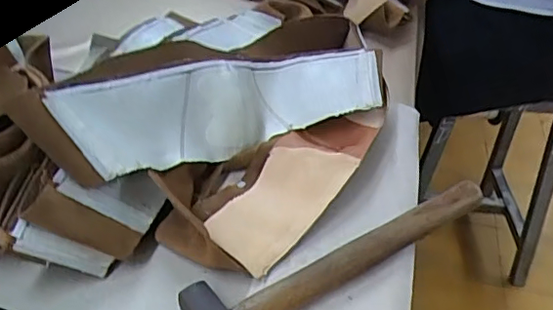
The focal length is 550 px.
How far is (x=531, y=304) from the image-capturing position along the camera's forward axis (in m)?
1.270

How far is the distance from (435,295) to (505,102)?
0.455 m

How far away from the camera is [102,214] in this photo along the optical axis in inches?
14.53

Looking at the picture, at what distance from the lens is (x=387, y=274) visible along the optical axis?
393 mm

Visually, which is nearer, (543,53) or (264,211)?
(264,211)

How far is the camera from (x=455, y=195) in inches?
17.28

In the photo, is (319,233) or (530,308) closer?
(319,233)

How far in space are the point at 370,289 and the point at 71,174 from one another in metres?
0.217

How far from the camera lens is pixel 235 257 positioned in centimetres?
38.5

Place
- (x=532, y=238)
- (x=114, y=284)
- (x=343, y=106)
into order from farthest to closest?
1. (x=532, y=238)
2. (x=343, y=106)
3. (x=114, y=284)

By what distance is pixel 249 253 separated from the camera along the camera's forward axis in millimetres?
389

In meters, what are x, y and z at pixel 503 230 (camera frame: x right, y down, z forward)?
(0.566, 0.189, 1.371)

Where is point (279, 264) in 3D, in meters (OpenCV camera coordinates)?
(0.002, 0.078, 0.389)

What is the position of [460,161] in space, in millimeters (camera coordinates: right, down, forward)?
(581, 20, 1735)

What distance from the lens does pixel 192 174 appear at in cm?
42.9

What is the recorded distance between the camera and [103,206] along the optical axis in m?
0.371

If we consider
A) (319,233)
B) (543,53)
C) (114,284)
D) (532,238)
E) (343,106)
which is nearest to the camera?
(114,284)

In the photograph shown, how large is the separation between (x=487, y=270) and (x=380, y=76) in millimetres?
950

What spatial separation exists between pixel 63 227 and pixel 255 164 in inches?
6.71

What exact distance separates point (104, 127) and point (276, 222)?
142 mm

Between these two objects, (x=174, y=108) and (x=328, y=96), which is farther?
(x=328, y=96)

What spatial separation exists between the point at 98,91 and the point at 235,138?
0.390 feet

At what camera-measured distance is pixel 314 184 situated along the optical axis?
0.435m
